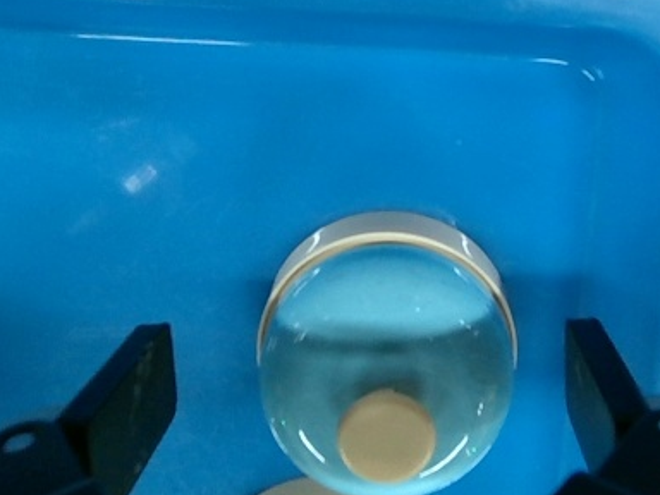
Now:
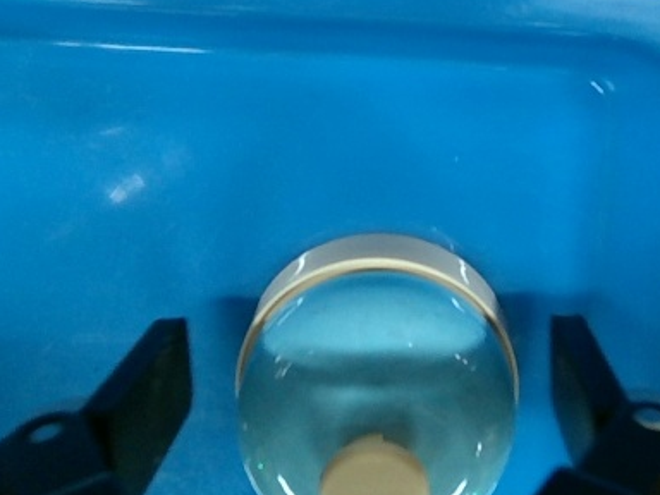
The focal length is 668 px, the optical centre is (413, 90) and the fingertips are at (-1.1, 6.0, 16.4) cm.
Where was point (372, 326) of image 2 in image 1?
[383, 293]
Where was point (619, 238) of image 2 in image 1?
[608, 215]
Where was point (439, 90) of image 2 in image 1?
[442, 78]
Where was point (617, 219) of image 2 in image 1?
[607, 198]
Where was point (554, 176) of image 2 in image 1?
[548, 158]
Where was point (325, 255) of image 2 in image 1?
[338, 231]
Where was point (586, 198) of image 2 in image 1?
[578, 178]
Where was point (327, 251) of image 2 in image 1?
[339, 228]
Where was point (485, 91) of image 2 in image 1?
[485, 80]
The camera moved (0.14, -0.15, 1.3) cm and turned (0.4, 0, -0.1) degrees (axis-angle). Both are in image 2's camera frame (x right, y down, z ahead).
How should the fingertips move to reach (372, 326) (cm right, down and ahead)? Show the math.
In image 1: (383, 293)
Lens distortion: small
With the camera's turn undone = (383, 293) rotated by (-0.4, 0, 0.1) degrees = (383, 298)
Parallax in y = 298 - 326 = -28 px
Pixels from centre = 298 - 90 = 208 px
Depth = (focal length · move down - pixels from centre · move ahead) / parallax = (668 · (-0.15) - 208 · 1.3) / (-28) = (-100.2 - 270.4) / (-28) = -370.6 / (-28) = 13.2 cm
Right of the camera = (x - centre x) · depth / focal length = (372 - 413) · 13.2 / 668 = -0.8 cm
Down from the camera = (y - centre y) · depth / focal length = (326 - 90) · 13.2 / 668 = 4.7 cm
From the fingertips = (right, down, depth) - fingertips = (-0.8, 4.7, 13.2) - (-1.1, 6.0, 16.4) = (0.3, -1.3, -3.2) cm
Would closing now pinch that exact spot? maybe
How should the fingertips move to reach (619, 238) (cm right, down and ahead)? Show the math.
In image 1: (608, 215)
Lens distortion: small
With the camera's turn undone = (608, 215) rotated by (-0.4, 0, 0.1) degrees = (608, 220)
Parallax in y = 220 - 238 = -18 px
Pixels from centre = 220 - 90 = 130 px
Depth = (focal length · move down - pixels from centre · move ahead) / parallax = (668 · (-0.15) - 130 · 1.3) / (-18) = (-100.2 - 169) / (-18) = -269.2 / (-18) = 15.0 cm
Right of the camera = (x - centre x) · depth / focal length = (619 - 413) · 15.0 / 668 = 4.6 cm
Down from the camera = (y - centre y) · depth / focal length = (238 - 90) · 15.0 / 668 = 3.3 cm
From the fingertips = (right, down, depth) - fingertips = (4.6, 3.3, 15.0) - (-1.1, 6.0, 16.4) = (5.7, -2.7, -1.4) cm
Would closing now pinch that exact spot? no
